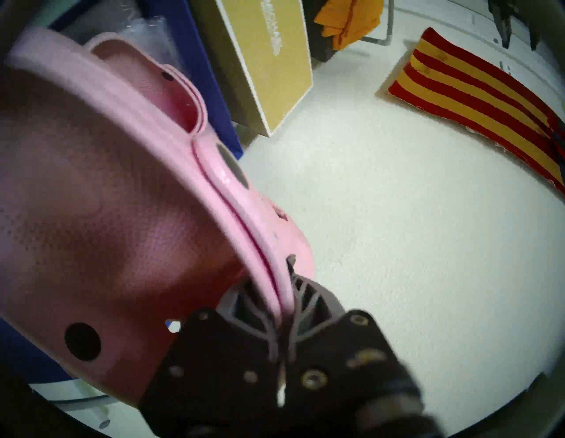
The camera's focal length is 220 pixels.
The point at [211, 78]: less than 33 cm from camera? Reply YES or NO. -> YES
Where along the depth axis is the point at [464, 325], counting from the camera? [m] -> About 0.255 m from the camera.
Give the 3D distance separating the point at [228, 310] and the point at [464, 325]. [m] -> Roughly 0.357 m in a straight line.
